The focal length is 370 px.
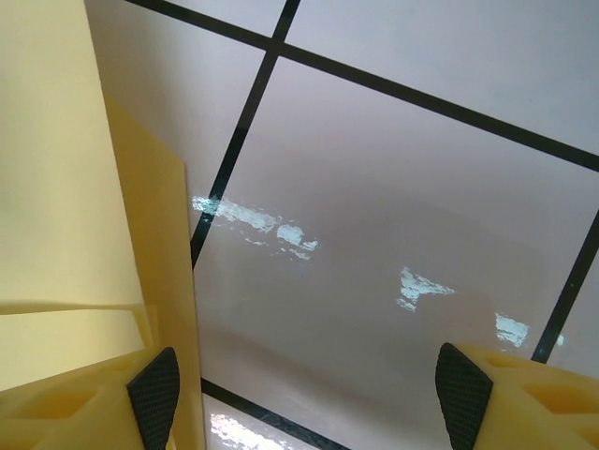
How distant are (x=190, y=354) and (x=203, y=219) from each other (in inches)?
1.57

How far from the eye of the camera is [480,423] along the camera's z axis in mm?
72

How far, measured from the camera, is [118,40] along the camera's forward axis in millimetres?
112

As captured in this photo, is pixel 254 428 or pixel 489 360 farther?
pixel 254 428

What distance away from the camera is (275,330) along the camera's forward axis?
0.107 metres

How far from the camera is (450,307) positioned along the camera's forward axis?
0.330 ft

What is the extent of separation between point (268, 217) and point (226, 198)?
14 mm

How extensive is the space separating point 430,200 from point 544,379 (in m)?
0.049

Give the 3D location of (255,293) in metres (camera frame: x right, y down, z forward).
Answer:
(-0.013, 0.019, 0.107)

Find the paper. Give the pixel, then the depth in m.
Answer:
[56,187], 0.092 m

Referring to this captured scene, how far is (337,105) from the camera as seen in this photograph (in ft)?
0.342

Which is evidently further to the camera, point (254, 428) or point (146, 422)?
point (254, 428)

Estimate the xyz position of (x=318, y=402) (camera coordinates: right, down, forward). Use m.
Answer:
(0.006, 0.050, 0.105)

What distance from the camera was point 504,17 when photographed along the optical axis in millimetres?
98

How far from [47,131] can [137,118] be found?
0.088 feet

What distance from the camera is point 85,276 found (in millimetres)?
93

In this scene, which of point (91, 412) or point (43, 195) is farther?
point (43, 195)

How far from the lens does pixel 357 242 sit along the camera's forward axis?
0.104 m
